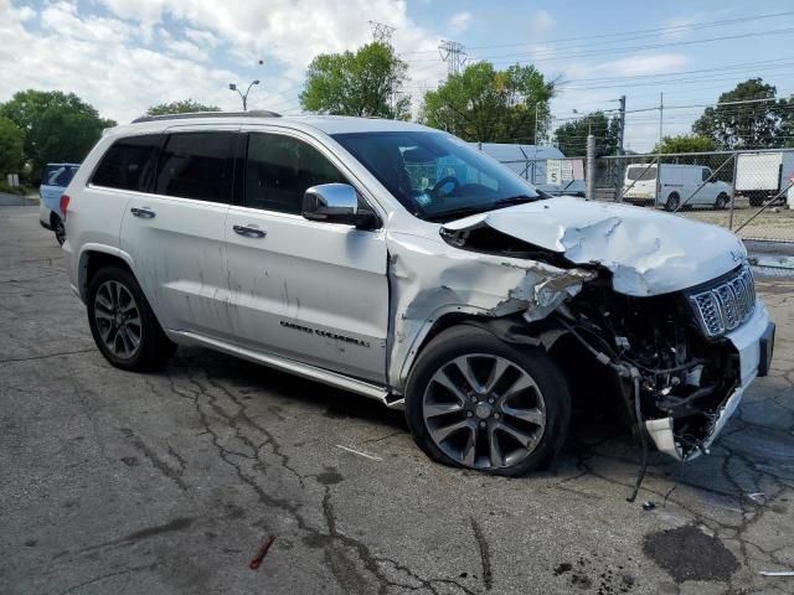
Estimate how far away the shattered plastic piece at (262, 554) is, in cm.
289.4
